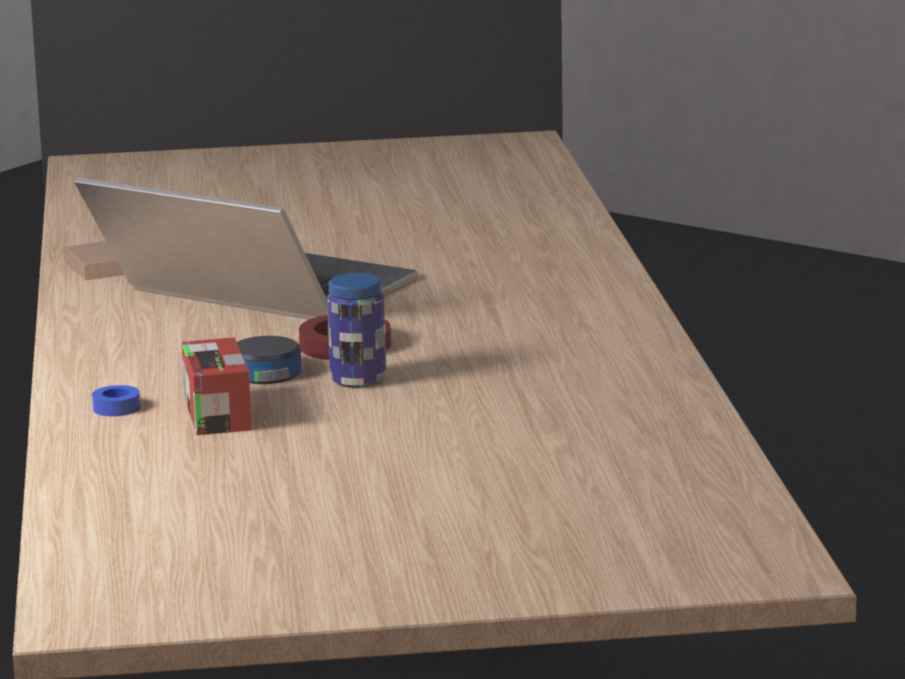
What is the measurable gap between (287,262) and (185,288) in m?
0.212

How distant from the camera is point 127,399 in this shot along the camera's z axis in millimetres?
3154

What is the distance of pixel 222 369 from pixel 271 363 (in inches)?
6.22

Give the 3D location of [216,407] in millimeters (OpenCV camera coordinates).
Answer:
(-264, 76, 3085)

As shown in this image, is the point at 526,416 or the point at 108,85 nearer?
the point at 526,416

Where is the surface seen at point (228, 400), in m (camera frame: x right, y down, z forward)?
(-0.251, 0.069, 3.085)

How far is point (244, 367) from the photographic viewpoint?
309.0 cm

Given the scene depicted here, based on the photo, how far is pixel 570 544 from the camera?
2770 millimetres

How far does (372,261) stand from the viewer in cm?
371.5

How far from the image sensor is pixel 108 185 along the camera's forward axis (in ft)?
11.329

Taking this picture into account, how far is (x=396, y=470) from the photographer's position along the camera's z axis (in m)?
2.975

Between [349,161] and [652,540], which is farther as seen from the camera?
[349,161]

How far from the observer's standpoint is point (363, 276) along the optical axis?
3.230 meters

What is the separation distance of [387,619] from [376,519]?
0.819ft

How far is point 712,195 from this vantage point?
6.950 meters

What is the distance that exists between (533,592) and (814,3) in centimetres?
418.2

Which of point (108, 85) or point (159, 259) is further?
point (108, 85)
